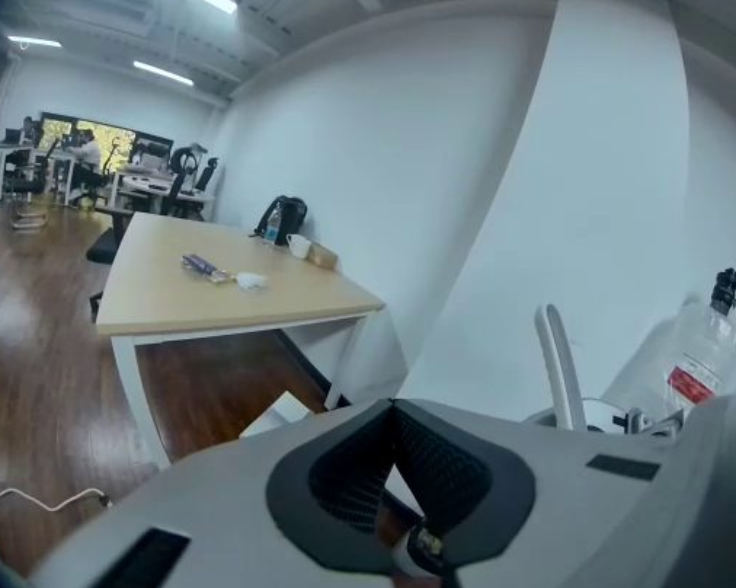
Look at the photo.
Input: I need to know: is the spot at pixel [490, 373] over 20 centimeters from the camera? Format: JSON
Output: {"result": true}
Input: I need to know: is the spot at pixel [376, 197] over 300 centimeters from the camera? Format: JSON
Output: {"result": false}
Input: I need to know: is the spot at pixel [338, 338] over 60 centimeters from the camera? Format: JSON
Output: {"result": true}
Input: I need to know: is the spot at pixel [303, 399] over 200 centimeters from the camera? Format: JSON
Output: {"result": false}
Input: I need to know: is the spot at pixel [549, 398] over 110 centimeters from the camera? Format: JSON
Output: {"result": false}
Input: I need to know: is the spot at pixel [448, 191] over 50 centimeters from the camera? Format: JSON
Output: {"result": true}
